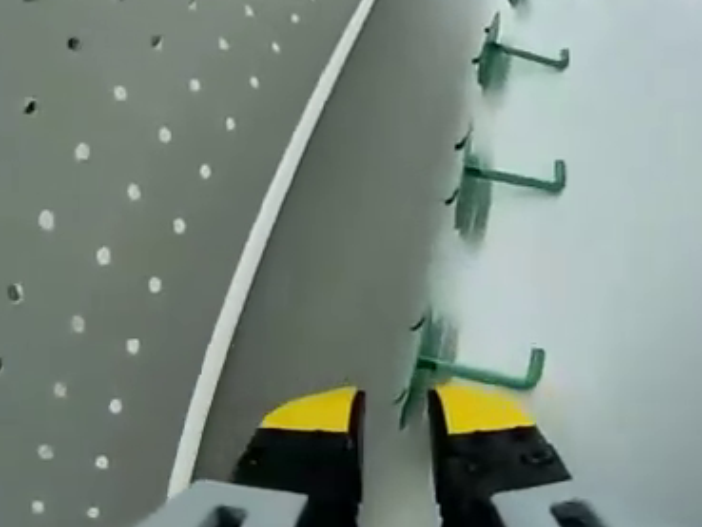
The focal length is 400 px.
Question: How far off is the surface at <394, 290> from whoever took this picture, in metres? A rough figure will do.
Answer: 0.16 m.

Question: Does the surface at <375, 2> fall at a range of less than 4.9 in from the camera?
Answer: No.

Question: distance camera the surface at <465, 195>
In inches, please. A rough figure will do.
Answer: 6 in.

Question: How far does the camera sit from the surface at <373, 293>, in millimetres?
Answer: 159 mm.

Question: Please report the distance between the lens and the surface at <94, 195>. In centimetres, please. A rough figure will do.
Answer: 12 cm.

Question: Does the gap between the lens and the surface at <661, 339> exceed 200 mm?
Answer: No.

